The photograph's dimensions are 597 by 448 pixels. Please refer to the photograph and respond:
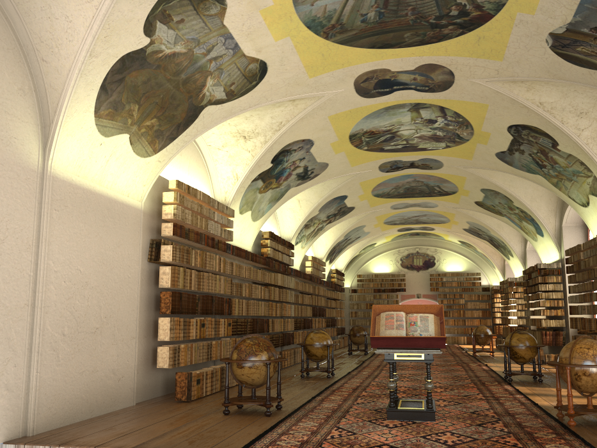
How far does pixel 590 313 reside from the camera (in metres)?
15.4

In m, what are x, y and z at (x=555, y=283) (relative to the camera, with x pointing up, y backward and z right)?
(-2.38, -22.67, 10.34)

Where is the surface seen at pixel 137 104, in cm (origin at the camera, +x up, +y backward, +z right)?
(219, -1045, -294)

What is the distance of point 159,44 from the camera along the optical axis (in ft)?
31.7

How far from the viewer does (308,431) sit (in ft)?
28.1

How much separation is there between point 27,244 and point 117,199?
8.66 ft

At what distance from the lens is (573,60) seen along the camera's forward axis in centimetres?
1109

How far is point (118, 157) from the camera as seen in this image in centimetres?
1084

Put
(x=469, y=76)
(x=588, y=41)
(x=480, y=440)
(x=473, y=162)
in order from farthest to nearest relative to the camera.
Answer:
1. (x=473, y=162)
2. (x=469, y=76)
3. (x=588, y=41)
4. (x=480, y=440)

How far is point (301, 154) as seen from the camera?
17.5 metres

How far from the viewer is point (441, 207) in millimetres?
29117

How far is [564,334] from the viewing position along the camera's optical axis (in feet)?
69.3

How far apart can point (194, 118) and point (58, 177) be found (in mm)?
3604

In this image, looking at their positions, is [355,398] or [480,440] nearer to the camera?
[480,440]

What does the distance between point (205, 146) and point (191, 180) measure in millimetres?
1235

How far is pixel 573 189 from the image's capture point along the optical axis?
16.9 meters

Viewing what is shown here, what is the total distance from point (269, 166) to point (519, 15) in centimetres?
843

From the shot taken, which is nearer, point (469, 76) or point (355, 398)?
point (355, 398)

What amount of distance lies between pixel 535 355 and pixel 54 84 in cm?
1364

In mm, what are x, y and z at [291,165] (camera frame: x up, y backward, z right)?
(1843, -17920, -222)

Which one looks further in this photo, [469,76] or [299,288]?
[299,288]

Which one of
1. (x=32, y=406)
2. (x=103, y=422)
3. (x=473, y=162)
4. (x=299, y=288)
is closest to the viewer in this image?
(x=32, y=406)

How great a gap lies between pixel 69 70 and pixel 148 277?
16.7 feet
